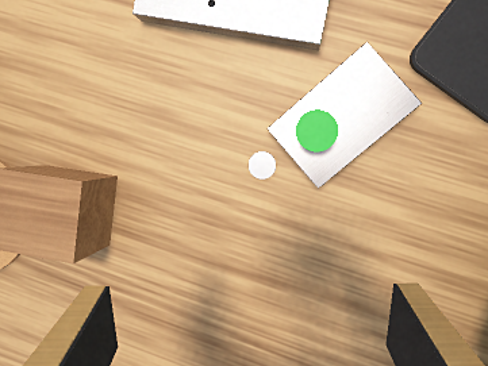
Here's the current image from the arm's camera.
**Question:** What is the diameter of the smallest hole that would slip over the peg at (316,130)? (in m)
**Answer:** 0.025

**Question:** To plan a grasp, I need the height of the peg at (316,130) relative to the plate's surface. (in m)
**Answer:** 0.011

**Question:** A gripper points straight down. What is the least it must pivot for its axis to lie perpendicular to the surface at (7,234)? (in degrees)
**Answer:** 0

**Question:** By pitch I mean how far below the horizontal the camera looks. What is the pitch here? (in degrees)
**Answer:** 80

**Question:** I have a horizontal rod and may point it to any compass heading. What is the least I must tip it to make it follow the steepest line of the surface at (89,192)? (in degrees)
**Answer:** 90

